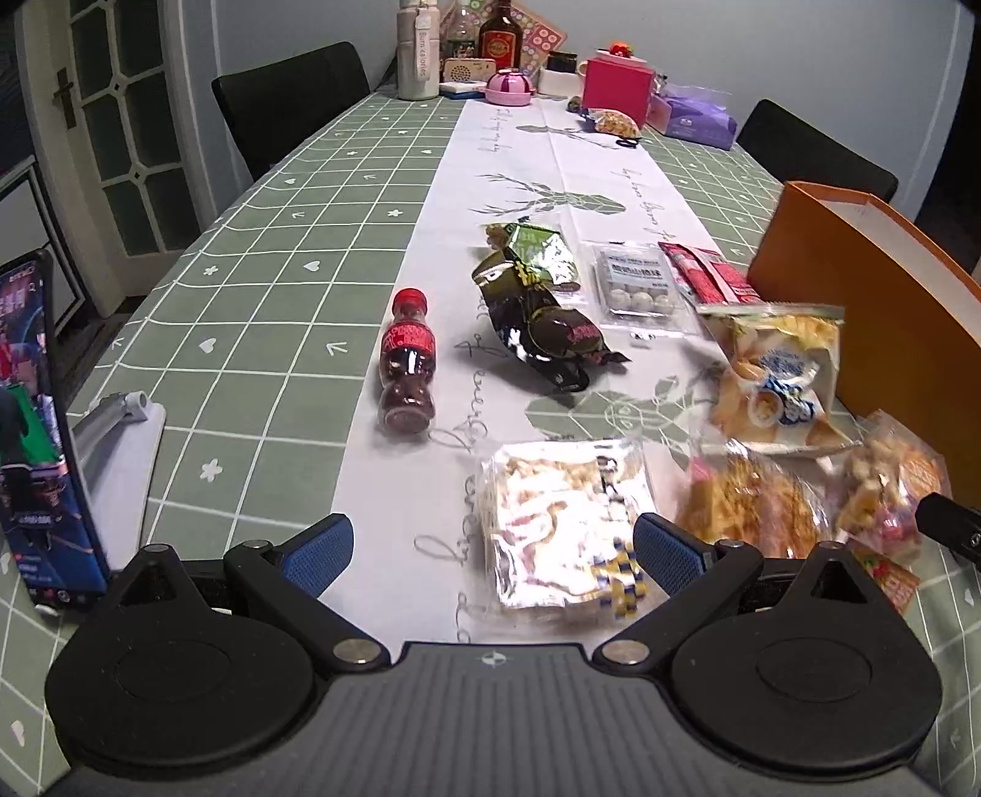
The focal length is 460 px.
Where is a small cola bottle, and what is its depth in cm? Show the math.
Position in the image: (407, 362)
Endpoints: (379, 361), (436, 361)
Size in pixels = 436 - 379 = 57 px
Physical size ≈ 3.0 cm
Distance = focal length · physical size / size in pixels = 460 · 3.0 / 57 = 24.2 cm
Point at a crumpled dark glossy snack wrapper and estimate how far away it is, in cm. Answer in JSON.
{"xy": [540, 319], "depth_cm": 25.0}
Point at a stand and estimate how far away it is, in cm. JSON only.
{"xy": [135, 465], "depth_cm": 19.2}
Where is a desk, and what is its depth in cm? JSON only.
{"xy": [257, 294], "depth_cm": 30.0}
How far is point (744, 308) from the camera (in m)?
0.259
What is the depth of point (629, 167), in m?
0.530
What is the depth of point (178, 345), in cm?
26.3
